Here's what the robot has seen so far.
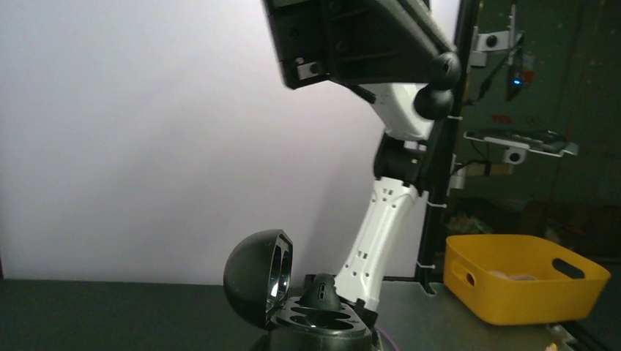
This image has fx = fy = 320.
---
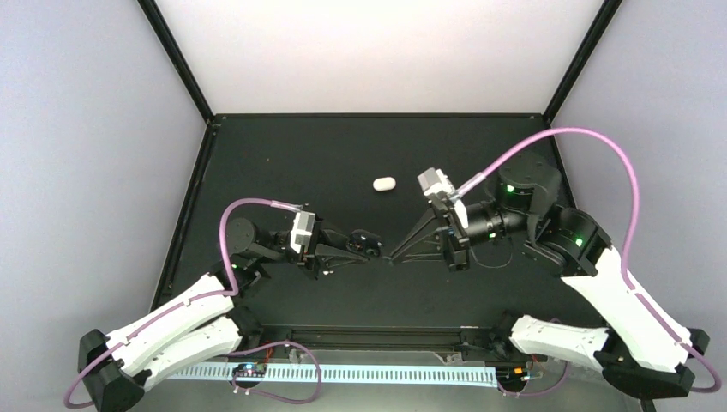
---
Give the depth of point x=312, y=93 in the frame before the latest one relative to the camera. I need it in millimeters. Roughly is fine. About 701 mm.
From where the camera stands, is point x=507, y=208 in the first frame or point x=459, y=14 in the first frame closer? The nearer one is point x=459, y=14 in the first frame.
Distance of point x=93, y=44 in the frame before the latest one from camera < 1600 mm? Yes
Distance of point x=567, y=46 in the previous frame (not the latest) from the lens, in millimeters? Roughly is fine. That's 2499 mm.
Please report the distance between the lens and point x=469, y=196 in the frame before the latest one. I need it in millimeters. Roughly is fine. I'd estimate 2855 mm.
